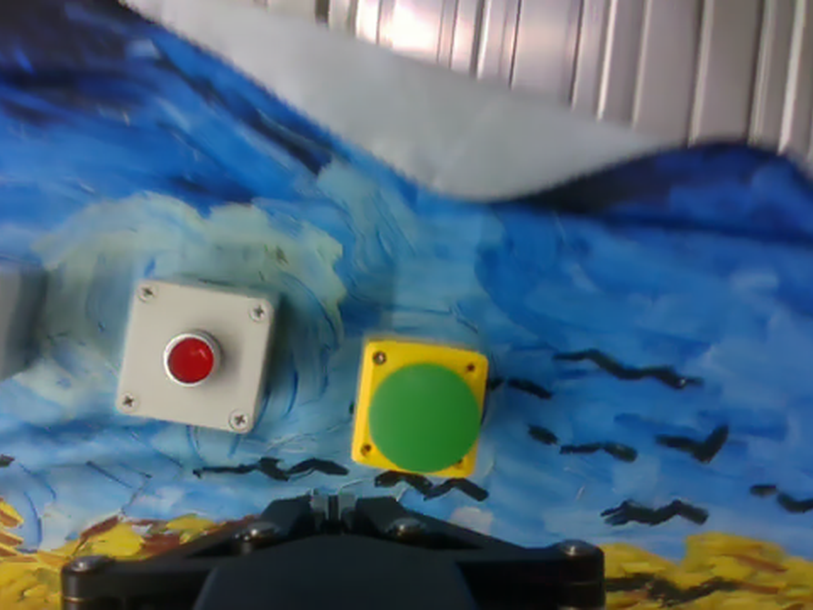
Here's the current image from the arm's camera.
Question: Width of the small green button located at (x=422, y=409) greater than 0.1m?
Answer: no

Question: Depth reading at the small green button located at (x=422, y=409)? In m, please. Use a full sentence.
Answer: The distance from the camera to the small green button located at (x=422, y=409) comes out to 0.402m.

